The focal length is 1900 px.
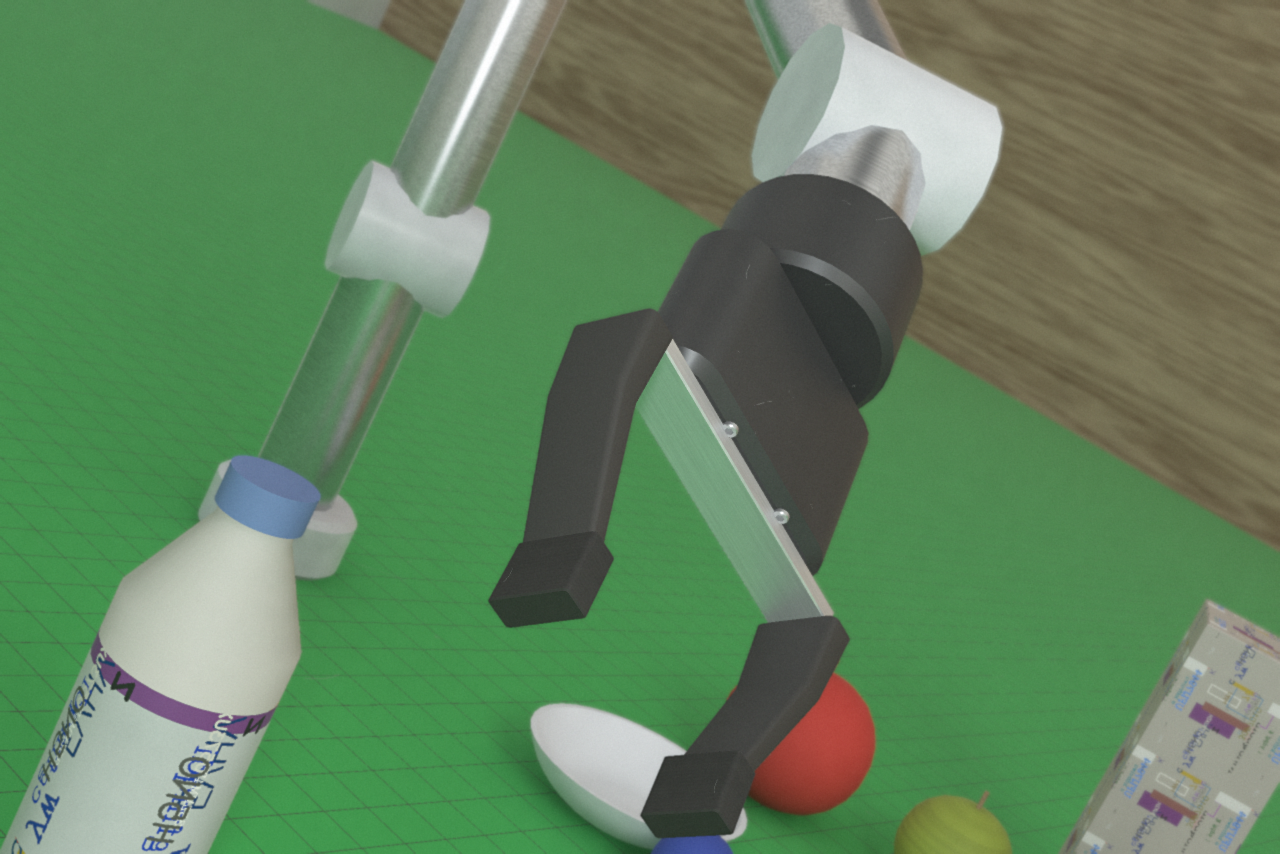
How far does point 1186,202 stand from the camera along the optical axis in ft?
11.108

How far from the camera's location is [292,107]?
8.704 feet

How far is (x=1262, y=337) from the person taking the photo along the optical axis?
328.1cm

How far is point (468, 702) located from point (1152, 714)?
0.342 meters

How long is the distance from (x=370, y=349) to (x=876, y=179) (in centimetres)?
41.6

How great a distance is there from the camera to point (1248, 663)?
92.1cm

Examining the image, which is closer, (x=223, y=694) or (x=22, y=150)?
(x=223, y=694)

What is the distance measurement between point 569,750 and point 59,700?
0.267 metres

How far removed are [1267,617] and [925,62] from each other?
160.2 centimetres

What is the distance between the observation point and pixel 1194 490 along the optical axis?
332.2 cm

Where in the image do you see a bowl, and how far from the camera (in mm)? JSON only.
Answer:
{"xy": [604, 767], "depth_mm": 942}

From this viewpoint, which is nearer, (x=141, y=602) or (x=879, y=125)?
(x=141, y=602)

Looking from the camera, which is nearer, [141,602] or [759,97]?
[141,602]

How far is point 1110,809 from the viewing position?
945 mm

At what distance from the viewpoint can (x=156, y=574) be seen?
0.584 m

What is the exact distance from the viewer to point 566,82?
13.936 feet

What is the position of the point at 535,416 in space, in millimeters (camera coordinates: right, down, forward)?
(-88, -9, 1600)

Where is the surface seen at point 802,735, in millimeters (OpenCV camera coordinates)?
(83, 158, 973)
